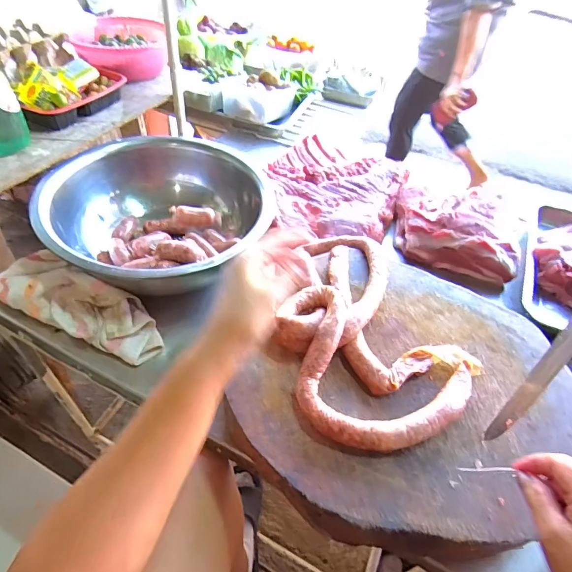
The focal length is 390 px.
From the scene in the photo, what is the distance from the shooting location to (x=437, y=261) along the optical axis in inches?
30.36

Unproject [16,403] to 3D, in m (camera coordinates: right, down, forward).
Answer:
(-0.820, 0.359, 1.198)

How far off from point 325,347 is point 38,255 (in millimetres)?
510

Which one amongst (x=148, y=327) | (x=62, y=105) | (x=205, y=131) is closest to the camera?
(x=148, y=327)

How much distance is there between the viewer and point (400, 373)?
0.48 meters

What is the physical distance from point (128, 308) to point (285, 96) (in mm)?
824

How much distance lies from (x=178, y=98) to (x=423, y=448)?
83.3 centimetres

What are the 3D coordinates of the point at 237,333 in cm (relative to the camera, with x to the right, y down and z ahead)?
(-3.9, 3.8, 31.5)

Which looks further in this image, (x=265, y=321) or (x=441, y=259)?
(x=441, y=259)

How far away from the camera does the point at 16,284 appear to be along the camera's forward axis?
60.1cm

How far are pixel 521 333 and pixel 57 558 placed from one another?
59.8cm

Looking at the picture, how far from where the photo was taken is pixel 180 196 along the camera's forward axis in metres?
0.75

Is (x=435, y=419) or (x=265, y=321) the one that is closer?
(x=265, y=321)

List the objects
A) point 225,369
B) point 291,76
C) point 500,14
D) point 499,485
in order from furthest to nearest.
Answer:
point 500,14, point 291,76, point 499,485, point 225,369

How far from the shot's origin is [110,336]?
22.83 inches

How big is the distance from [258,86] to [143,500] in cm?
105.9

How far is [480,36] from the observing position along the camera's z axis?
4.645ft

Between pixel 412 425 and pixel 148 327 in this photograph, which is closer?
pixel 412 425

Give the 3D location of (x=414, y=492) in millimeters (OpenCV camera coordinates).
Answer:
(132, 211, 404)

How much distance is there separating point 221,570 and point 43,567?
0.840 feet

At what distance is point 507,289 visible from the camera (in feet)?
2.41

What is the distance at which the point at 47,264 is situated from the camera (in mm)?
652

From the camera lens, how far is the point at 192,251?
1.933 feet
